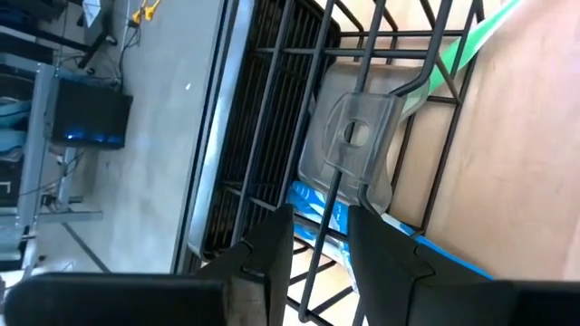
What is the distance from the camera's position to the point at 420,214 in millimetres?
162

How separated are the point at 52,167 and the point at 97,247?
2.556 feet

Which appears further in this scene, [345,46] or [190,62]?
[190,62]

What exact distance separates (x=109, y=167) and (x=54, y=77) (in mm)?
797

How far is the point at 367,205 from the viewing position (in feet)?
0.352

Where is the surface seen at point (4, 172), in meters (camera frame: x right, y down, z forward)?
(-2.055, 0.047, 2.068)

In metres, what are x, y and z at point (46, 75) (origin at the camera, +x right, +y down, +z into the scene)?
(-1.716, -0.630, 2.022)

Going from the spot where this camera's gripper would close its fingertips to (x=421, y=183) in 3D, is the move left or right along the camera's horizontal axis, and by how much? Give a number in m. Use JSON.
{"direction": "right", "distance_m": 0.062}

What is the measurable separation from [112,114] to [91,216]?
0.927 meters

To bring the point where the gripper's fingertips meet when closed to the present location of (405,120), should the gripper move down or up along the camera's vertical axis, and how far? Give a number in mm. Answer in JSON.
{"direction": "up", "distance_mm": 45}

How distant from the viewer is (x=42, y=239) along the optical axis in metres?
3.547

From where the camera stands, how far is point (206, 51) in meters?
1.752

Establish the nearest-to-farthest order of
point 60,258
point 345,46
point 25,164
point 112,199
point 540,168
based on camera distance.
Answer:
point 540,168, point 345,46, point 25,164, point 112,199, point 60,258

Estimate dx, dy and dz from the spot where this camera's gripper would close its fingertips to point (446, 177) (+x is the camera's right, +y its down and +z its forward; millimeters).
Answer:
(72, -13, 46)

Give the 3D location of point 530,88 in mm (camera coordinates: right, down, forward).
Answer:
(111, -36, 135)

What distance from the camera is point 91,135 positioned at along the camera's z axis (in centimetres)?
217.1

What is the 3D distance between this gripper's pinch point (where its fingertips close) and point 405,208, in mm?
79

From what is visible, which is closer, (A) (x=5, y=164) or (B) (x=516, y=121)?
(B) (x=516, y=121)

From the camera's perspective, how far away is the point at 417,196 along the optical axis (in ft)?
0.537

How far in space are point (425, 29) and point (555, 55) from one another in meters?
0.062

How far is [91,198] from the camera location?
2698 mm

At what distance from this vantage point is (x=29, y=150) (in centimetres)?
202.6

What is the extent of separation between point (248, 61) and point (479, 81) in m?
0.118

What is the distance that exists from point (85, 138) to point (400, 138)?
254.2 centimetres

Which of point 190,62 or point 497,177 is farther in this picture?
point 190,62

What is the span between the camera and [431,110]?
6.38 inches

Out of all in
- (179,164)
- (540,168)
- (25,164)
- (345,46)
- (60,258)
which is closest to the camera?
(540,168)
